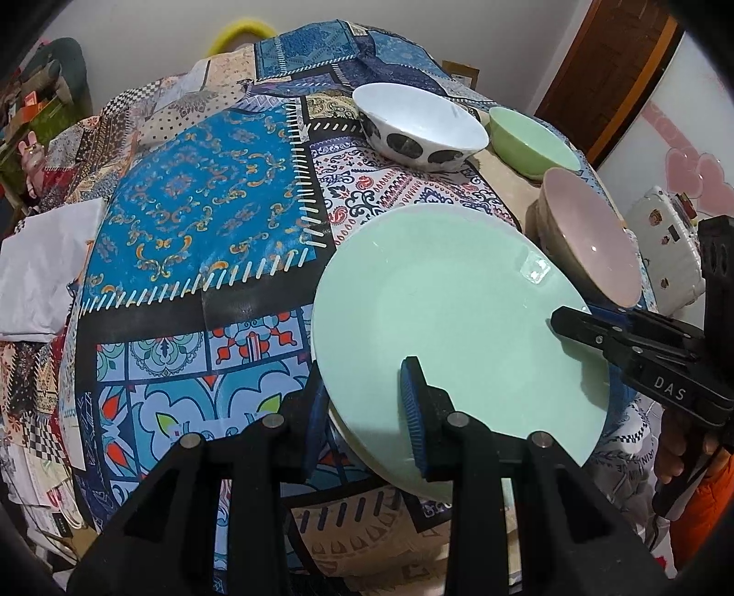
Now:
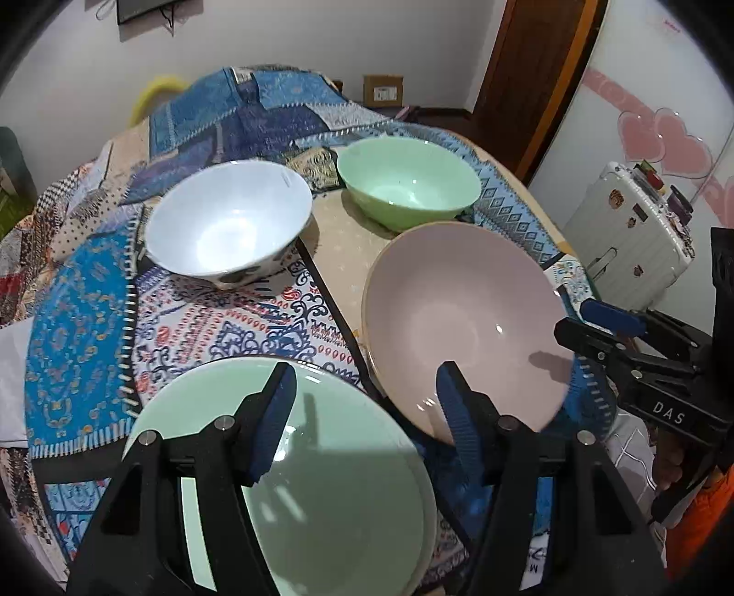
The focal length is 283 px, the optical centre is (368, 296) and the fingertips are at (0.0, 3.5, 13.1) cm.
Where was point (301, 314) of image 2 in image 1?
[483, 200]
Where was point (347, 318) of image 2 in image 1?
[513, 211]
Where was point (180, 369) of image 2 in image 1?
[386, 210]
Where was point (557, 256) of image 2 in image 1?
[622, 226]
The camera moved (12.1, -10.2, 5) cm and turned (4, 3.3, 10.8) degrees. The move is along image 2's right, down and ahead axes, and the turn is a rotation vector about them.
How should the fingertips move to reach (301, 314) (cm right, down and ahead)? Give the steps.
Same point in image 1: (483, 200)
Lens distortion: too large to triangulate
Depth ≈ 19.4 cm
Right of the camera = (x − centre x) × depth / focal length = (301 − 368) × 19.4 / 283 = -4.6 cm
Down from the camera = (y − centre y) × depth / focal length = (314 − 296) × 19.4 / 283 = 1.2 cm
Offset = (right, down, depth) − fingertips = (-4.6, 1.2, 19.4) − (0.0, 3.5, 13.1) = (-4.6, -2.3, 6.3) cm
Would closing now pinch that exact spot? no
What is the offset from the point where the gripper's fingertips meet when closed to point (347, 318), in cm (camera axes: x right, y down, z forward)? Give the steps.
Same point in image 1: (513, 211)
Lens distortion: too large to triangulate
Depth ≈ 19.4 cm
Right of the camera = (x − centre x) × depth / focal length = (347 − 368) × 19.4 / 283 = -1.4 cm
Down from the camera = (y − centre y) × depth / focal length = (318 − 296) × 19.4 / 283 = 1.5 cm
Offset = (right, down, depth) − fingertips = (-1.4, 1.5, 19.4) − (0.0, 3.5, 13.1) = (-1.4, -2.0, 6.3) cm
Would closing now pinch that exact spot? no
